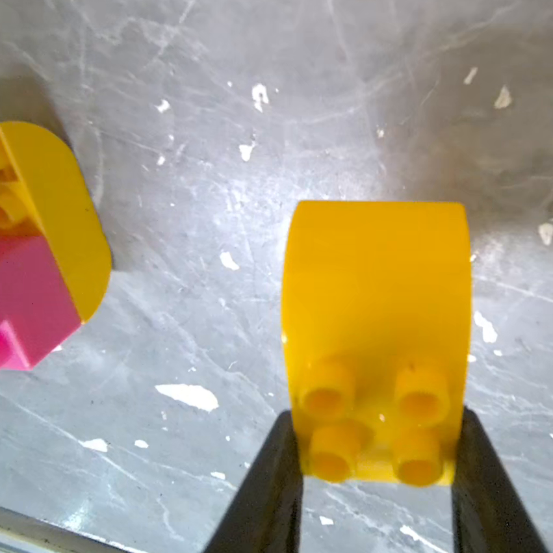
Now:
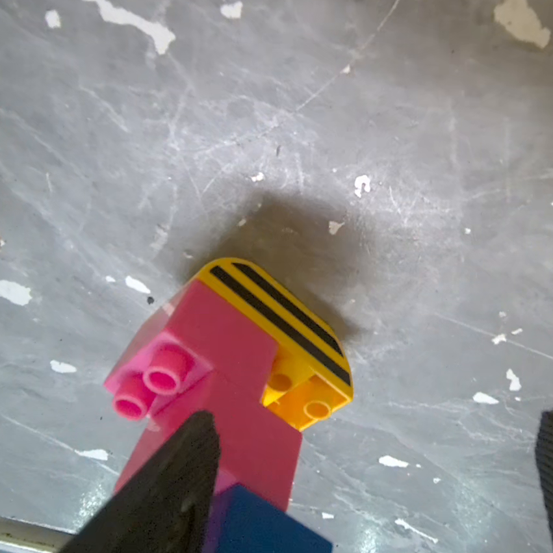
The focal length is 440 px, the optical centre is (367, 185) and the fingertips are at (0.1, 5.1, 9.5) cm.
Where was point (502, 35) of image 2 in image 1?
out of view
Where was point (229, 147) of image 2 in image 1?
[132, 77]
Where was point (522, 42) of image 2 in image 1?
out of view
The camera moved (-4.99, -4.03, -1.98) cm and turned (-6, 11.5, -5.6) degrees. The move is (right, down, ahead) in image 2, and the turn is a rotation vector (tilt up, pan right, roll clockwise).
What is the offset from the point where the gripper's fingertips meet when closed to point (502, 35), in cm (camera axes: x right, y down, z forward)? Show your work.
In image 1: out of view, so can't triangulate
Estimated depth ≈ 11.2 cm
Right of the camera ≈ 3.4 cm
Down from the camera ≈ -3.6 cm
Offset = (right, down, depth) − fingertips = (3.4, -3.6, 11.2) − (0.1, 5.1, 9.5) = (3.3, -8.7, 1.7) cm
Is that point where the fingertips would close? no
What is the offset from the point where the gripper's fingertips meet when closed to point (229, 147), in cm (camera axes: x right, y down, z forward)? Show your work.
In image 1: (132, 77)
Lens distortion: small
Corrected for the turn = (132, 77) rotated by (6, -11.5, 5.6) degrees = (8, -25)
Shift in x = 8 − 229 = -221 px
Pixels from centre = 8 − 367 = -359 px
Depth = (focal length × move right − pixels from centre × move ahead) / shift = (440 × (-4.99) − (-359) × (-1.98)) / (-221) = (-2195.6 − 710.82) / (-221) = -2906.42 / (-221) = 13.2 cm
Right of the camera = (x − centre x) × depth / focal length = (229 − 367) × 13.2 / 440 = -4.1 cm
Down from the camera = (y − centre y) × depth / focal length = (147 − 185) × 13.2 / 440 = -1.1 cm
Offset = (right, down, depth) − fingertips = (-4.1, -1.1, 13.2) − (0.1, 5.1, 9.5) = (-4.2, -6.2, 3.7) cm
Is that point where the fingertips would close? no
